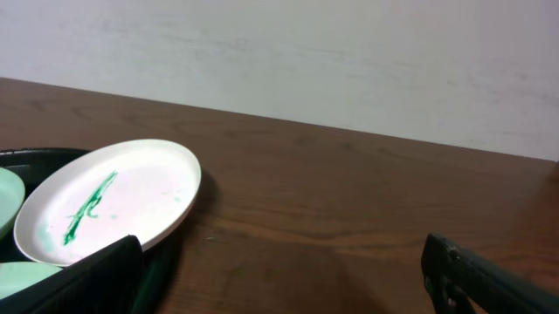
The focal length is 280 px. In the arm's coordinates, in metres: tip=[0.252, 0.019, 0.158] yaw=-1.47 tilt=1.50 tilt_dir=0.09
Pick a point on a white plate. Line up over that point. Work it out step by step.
White plate: pixel (119, 194)
Where the gripper would land: below the picture
Offset right in the picture ≈ -0.169 m
Offset up in the picture ≈ 0.194 m
Picture right, in the arm's axes = (cos(yaw), sin(yaw)) = (cos(-1.47), sin(-1.47)) = (0.101, -0.995)
Picture up, in the arm's axes = (-sin(yaw), cos(yaw)) = (0.995, 0.101)
Move = offset right · picture right + offset up · picture up = -0.169 · (0.101, -0.995) + 0.194 · (0.995, 0.101) = (0.176, 0.188) m
Goal = tip + move = (0.252, 0.019) + (0.176, 0.188) = (0.428, 0.207) m
Distance to move = √(0.176² + 0.188²) = 0.258 m
Lined up before moving (within 0.02 m)? 0.258 ≥ 0.02, so no
